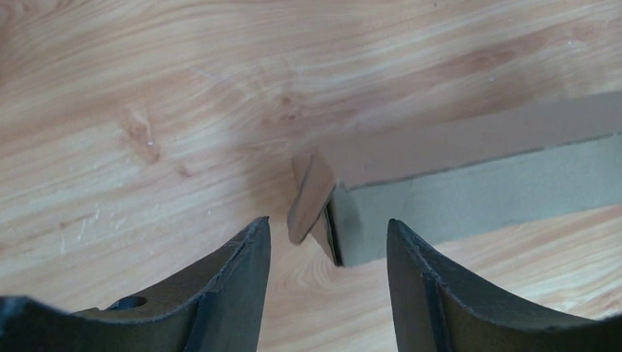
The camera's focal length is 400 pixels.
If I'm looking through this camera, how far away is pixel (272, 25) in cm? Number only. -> 25.7
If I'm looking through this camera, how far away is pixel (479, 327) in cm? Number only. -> 5.6
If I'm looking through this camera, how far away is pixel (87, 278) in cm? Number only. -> 24.5
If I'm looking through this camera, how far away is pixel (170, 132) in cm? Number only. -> 25.0
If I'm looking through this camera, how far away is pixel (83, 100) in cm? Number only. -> 24.4
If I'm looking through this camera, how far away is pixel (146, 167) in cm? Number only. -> 24.9
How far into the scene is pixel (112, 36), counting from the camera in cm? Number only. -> 24.6
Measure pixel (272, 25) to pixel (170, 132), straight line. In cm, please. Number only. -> 9.2
